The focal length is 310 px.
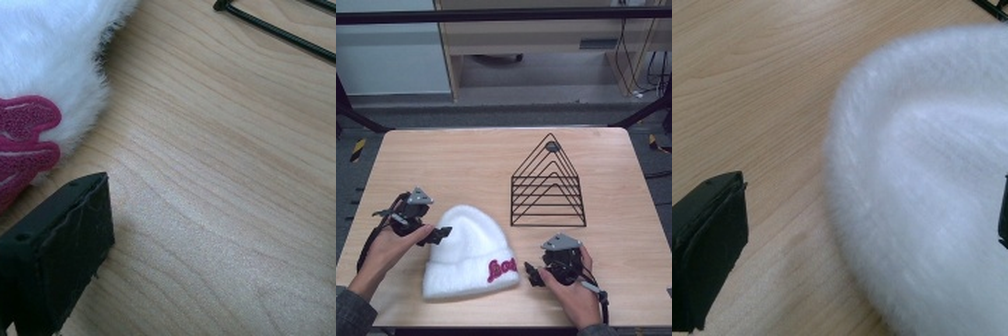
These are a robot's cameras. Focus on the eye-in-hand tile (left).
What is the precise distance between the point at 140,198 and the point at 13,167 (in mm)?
43

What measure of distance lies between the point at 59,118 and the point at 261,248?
0.279ft

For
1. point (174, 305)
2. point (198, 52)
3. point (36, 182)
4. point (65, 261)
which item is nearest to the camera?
point (65, 261)

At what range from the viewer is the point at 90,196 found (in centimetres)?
7.6

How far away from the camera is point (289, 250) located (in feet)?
0.30

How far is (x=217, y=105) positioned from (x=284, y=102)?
0.03 metres

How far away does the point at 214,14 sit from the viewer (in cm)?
15.1

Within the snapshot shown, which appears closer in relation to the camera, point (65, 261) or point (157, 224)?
point (65, 261)

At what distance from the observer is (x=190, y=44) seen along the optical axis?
0.469 feet

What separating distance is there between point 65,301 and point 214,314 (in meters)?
0.04

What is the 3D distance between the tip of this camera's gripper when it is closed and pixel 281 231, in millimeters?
23

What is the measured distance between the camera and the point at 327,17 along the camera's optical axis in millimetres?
140

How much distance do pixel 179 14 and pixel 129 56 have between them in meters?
0.04

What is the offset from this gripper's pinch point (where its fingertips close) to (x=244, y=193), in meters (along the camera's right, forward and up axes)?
(0.000, -0.006, -0.003)

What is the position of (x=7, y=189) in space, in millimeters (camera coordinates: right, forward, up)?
(-46, 97, -6)

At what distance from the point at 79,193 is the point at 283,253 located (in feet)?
0.21

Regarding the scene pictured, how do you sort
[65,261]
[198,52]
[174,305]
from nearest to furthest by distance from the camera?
[65,261] < [174,305] < [198,52]

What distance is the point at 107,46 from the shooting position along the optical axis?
148mm

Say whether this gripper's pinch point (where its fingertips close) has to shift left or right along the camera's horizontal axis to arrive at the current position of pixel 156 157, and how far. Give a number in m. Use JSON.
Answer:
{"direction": "left", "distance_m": 0.030}

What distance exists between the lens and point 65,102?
0.397 ft

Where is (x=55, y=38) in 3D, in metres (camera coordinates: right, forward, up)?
(-0.044, 0.128, 0.052)

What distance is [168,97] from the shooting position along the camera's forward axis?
0.423 feet

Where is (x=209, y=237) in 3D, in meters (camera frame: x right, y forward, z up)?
(0.014, 0.098, -0.023)

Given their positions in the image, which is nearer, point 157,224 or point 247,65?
point 157,224

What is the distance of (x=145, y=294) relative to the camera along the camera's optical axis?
0.09 m

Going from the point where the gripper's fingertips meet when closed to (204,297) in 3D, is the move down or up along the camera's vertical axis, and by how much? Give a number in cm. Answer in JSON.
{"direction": "down", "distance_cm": 3.2}

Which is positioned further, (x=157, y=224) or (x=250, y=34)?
(x=250, y=34)
